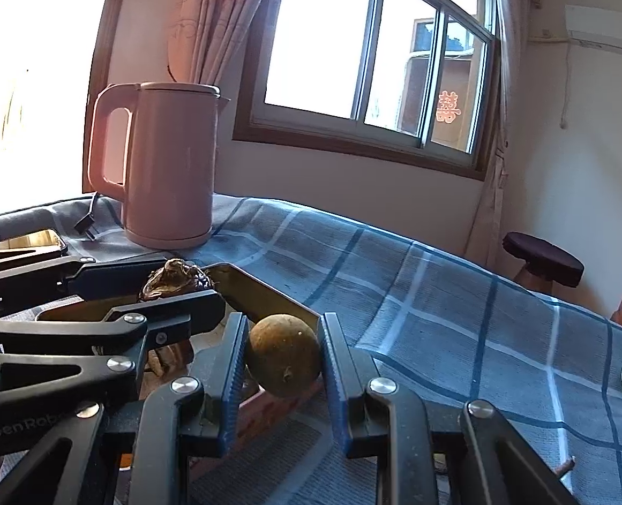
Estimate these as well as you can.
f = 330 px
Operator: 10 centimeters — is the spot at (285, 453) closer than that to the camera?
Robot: No.
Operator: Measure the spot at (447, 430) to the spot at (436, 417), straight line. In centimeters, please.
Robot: Looks like 0.5 centimeters.
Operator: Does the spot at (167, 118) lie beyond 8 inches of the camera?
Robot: Yes.
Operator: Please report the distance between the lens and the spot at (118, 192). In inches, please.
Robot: I'd say 16.0 inches.
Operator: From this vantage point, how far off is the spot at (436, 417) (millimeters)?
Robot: I'd estimate 71 millimeters.
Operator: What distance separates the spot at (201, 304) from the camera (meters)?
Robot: I'd estimate 0.131 meters.
